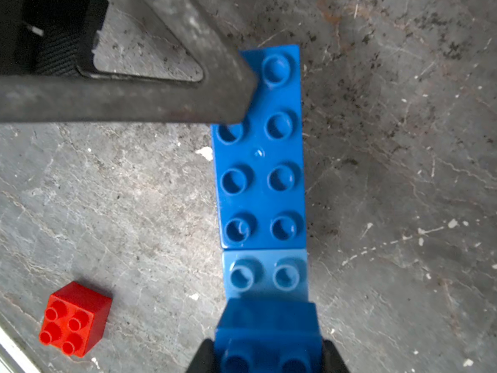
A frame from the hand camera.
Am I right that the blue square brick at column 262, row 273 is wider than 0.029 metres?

Nope

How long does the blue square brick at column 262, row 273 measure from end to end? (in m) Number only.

0.03

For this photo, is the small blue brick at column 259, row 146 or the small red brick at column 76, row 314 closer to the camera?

small blue brick

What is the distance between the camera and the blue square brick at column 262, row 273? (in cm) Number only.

10

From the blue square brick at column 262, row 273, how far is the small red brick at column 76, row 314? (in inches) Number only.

6

